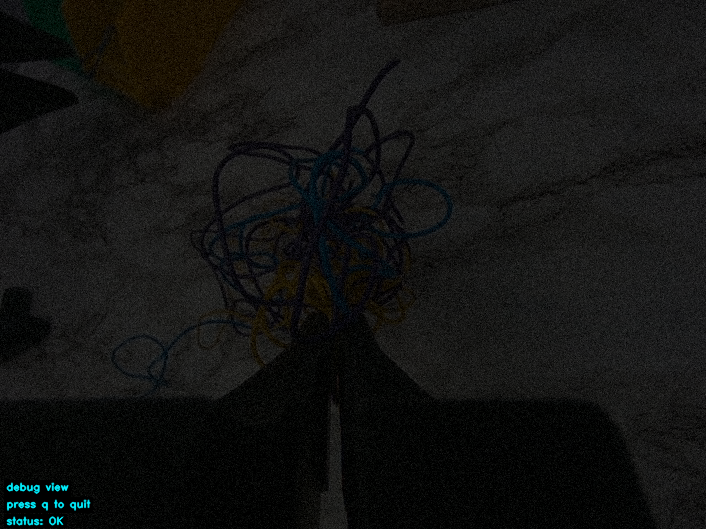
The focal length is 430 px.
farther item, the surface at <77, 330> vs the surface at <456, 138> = the surface at <77, 330>
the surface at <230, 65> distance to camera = 38.5 cm
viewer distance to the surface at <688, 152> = 19.7 cm
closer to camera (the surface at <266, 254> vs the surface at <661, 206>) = the surface at <661, 206>
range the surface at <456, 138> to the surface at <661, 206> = 11.1 cm
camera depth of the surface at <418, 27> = 29.8 cm
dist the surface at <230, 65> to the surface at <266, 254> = 21.1 cm
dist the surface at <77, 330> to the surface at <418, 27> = 35.8 cm
